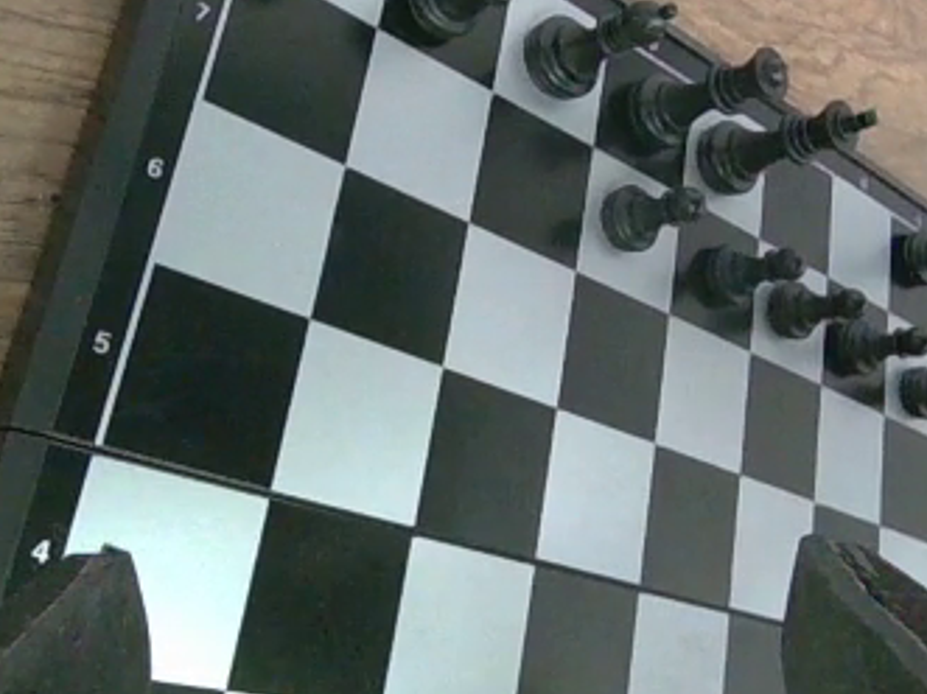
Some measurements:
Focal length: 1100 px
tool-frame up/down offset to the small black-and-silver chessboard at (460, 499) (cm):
7 down
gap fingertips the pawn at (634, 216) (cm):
17
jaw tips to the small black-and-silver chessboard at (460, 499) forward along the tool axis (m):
0.10
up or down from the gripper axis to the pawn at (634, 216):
down
